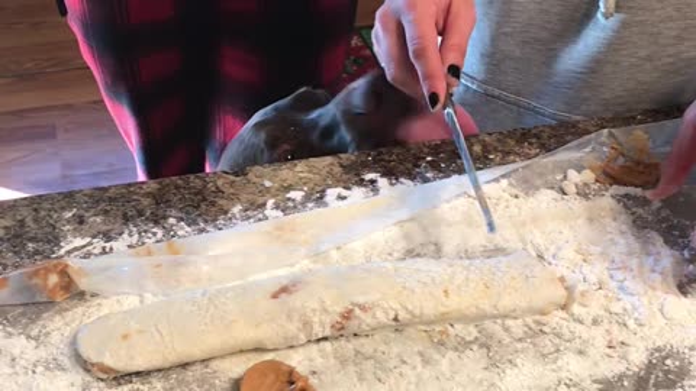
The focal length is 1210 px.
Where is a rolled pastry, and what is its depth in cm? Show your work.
Position in the image: (315, 309)
Edges: (80, 343), (554, 274)
Size in the image = √((554 − 80)² + (343 − 274)²) = 479 px
True size ≈ 40.4 cm
Depth = focal length × true size ÷ size in the image = 1210 × 40.4 ÷ 479 = 102.1 cm
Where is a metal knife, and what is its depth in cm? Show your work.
Position in the image: (467, 161)
Edges: (445, 97), (493, 232)
Size in the image = √((493 − 445)² + (232 − 97)²) = 143 px
True size ≈ 13.2 cm
Depth = focal length × true size ÷ size in the image = 1210 × 13.2 ÷ 143 = 111.7 cm
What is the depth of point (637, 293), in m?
1.071
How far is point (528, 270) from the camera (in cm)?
106.4
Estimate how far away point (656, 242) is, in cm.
111.3
